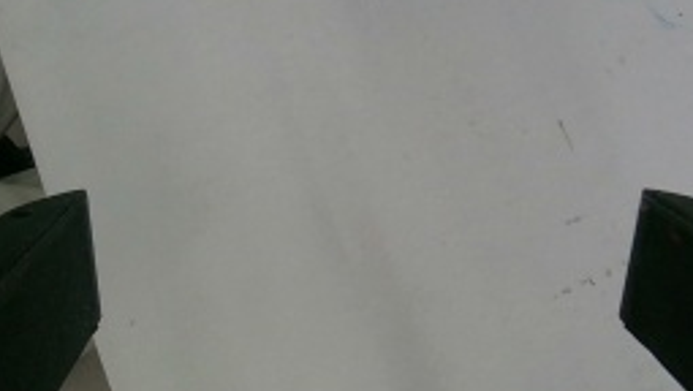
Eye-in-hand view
[request] How far does the spot at (115, 6) lie from the point of view of this shot?
[reply] About 0.290 metres.
[request] depth of the spot at (202, 327)
[reply] About 0.268 metres.
[request] Along the viewing direction, how far away is the spot at (264, 191)?
[reply] Roughly 0.277 metres.
